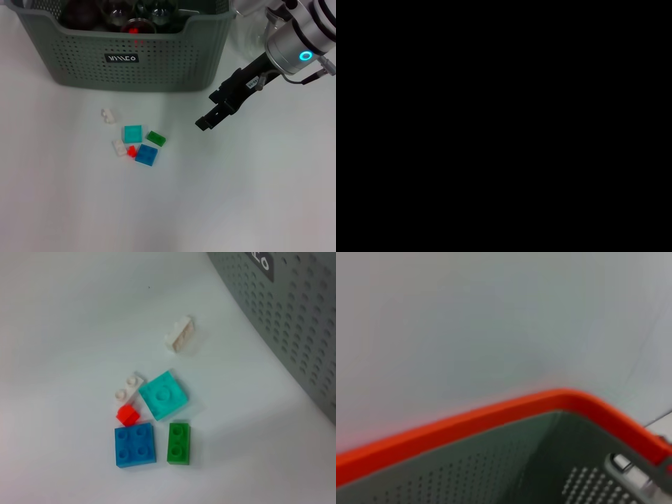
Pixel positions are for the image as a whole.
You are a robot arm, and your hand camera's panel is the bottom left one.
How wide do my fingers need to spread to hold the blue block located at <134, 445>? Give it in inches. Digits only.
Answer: 1.3
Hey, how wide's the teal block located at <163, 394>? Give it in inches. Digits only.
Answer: 1.3
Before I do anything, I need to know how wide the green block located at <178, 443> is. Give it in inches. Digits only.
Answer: 0.7
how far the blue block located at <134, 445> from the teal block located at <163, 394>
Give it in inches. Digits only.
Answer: 1.9
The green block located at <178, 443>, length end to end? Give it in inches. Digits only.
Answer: 1.3
